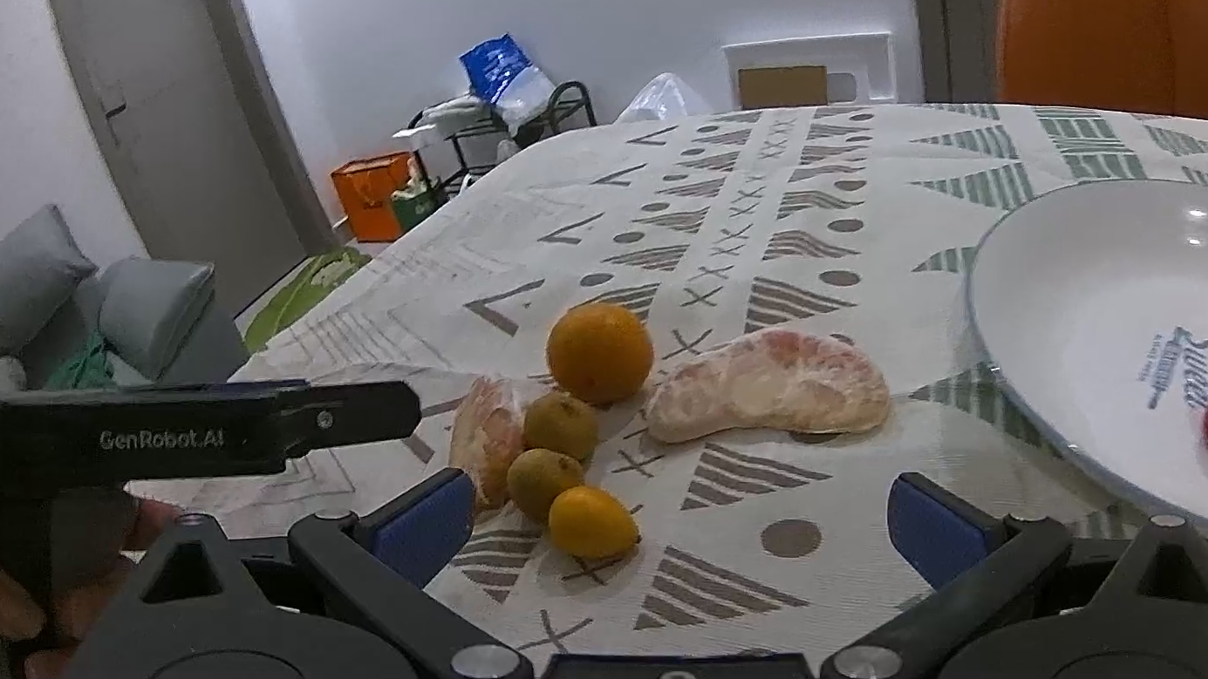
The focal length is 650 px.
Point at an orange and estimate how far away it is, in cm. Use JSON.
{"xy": [598, 343], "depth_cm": 25.0}
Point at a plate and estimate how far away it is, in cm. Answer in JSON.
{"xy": [1122, 304], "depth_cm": 23.0}
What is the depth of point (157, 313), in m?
1.17
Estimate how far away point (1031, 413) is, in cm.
16.2
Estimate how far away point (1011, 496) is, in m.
0.18
